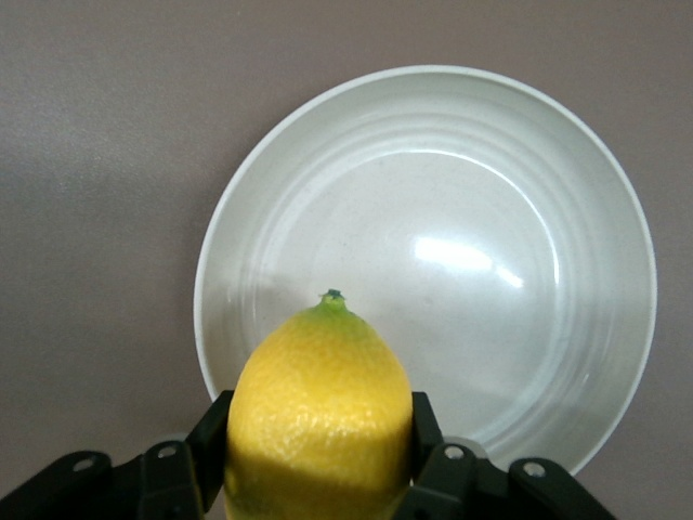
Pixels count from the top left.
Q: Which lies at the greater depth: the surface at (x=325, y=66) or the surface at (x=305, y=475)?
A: surface at (x=325, y=66)
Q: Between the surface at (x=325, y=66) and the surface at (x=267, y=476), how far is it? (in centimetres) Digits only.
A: 16.4
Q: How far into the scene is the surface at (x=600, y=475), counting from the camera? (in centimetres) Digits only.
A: 21.8
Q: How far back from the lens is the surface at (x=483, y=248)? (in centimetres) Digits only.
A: 19.5
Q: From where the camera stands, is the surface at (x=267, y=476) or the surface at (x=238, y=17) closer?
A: surface at (x=267, y=476)
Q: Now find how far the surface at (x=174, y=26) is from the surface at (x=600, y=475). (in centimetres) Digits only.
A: 29.9
